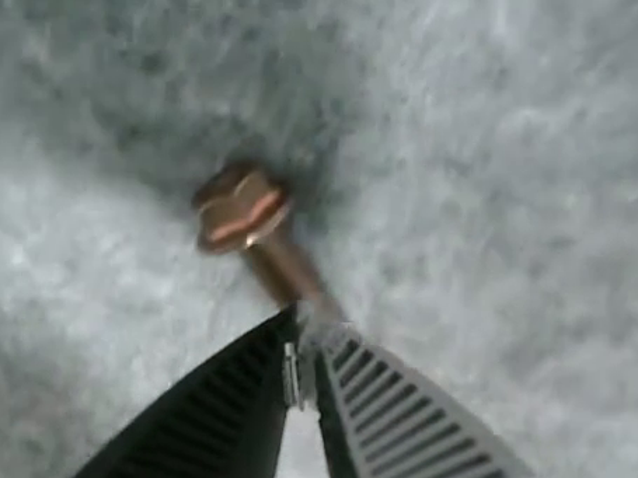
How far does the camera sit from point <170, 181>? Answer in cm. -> 12.8 centimetres
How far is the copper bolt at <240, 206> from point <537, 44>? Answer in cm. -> 6.4 centimetres
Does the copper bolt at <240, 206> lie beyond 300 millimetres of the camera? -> no
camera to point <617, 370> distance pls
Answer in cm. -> 14.2 centimetres
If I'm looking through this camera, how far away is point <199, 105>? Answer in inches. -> 4.8 inches
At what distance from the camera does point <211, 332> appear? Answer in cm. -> 14.1 centimetres
